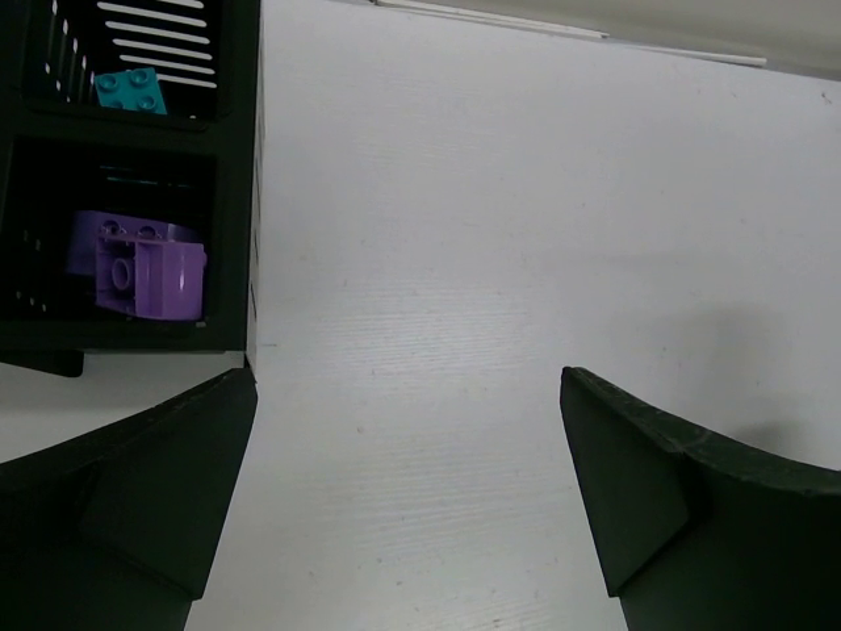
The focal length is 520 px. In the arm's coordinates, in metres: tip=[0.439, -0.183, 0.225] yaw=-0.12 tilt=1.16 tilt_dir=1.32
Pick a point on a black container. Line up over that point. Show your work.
Black container: at (185, 163)
Going straight down, the gripper lands at: (325, 421)
Error right in the picture ≈ -0.080 m
Error up in the picture ≈ 0.103 m
Picture right, in the arm's axes = (cos(yaw), sin(yaw)) = (cos(-0.12), sin(-0.12)) = (0.993, -0.120)
Picture up, in the arm's axes = (-sin(yaw), cos(yaw)) = (0.120, 0.993)
Move = error right * picture right + error up * picture up = -0.080 * (0.993, -0.120) + 0.103 * (0.120, 0.993) = (-0.067, 0.112) m
New position = tip + move = (0.439, -0.183) + (-0.067, 0.112) = (0.372, -0.071) m
Distance to move = sqrt((-0.067)^2 + 0.112^2) = 0.131 m
Lined up to begin with (within 0.02 m)? 0.131 >= 0.02, so no
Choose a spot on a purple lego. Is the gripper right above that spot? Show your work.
Purple lego: at (150, 279)
Going straight down, the gripper lands at: (325, 421)
Error right in the picture ≈ -0.086 m
Error up in the picture ≈ 0.046 m
Picture right, in the arm's axes = (cos(yaw), sin(yaw)) = (cos(-0.12), sin(-0.12)) = (0.993, -0.120)
Picture up, in the arm's axes = (-sin(yaw), cos(yaw)) = (0.120, 0.993)
Move = error right * picture right + error up * picture up = -0.086 * (0.993, -0.120) + 0.046 * (0.120, 0.993) = (-0.080, 0.056) m
New position = tip + move = (0.439, -0.183) + (-0.080, 0.056) = (0.359, -0.127) m
Distance to move = sqrt((-0.080)^2 + 0.056^2) = 0.098 m
Lined up (within 0.02 m)? 0.098 >= 0.02, so no
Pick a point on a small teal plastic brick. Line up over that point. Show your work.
Small teal plastic brick: at (133, 91)
Going straight down, the gripper lands at: (325, 421)
Error right in the picture ≈ -0.120 m
Error up in the picture ≈ 0.170 m
Picture right, in the arm's axes = (cos(yaw), sin(yaw)) = (cos(-0.12), sin(-0.12)) = (0.993, -0.120)
Picture up, in the arm's axes = (-sin(yaw), cos(yaw)) = (0.120, 0.993)
Move = error right * picture right + error up * picture up = -0.120 * (0.993, -0.120) + 0.170 * (0.120, 0.993) = (-0.099, 0.183) m
New position = tip + move = (0.439, -0.183) + (-0.099, 0.183) = (0.340, 0.000) m
Distance to move = sqrt((-0.099)^2 + 0.183^2) = 0.208 m
Lined up to begin with (within 0.02 m)? 0.208 >= 0.02, so no
